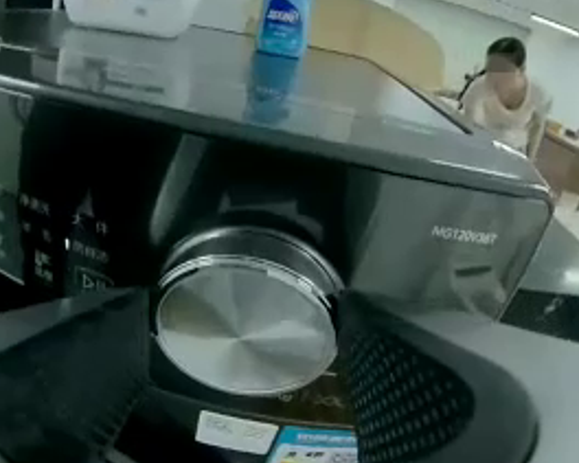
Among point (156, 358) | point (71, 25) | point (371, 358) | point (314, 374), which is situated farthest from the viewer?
point (71, 25)

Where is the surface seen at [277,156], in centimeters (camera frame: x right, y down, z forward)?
(-0.3, -2.2, 9.7)

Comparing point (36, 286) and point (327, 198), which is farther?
point (36, 286)

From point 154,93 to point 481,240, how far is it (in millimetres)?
126

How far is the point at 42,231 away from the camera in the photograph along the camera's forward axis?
4.45 inches

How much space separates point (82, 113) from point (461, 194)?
12.8cm

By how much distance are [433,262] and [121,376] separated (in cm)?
10.2

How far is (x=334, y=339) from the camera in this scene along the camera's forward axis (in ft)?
0.358

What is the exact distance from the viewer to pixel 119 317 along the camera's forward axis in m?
0.083

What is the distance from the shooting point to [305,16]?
0.914 ft

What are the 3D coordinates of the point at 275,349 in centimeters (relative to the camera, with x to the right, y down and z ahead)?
(-0.4, 3.9, 11.1)

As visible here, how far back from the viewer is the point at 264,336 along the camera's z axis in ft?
0.355

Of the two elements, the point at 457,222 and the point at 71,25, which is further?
the point at 71,25

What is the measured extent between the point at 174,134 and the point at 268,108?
4.6 centimetres

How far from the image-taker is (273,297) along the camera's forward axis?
10.1 centimetres

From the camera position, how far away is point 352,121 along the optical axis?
13.3 centimetres

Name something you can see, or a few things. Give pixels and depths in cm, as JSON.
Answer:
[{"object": "blue bottle", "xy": [288, 7], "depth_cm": 27.1}, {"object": "dark grey washing machine", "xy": [409, 183], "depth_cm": 10.2}, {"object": "brushed-silver dial", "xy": [248, 321], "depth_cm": 10.5}]

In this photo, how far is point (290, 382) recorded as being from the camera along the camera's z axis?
4.68 inches
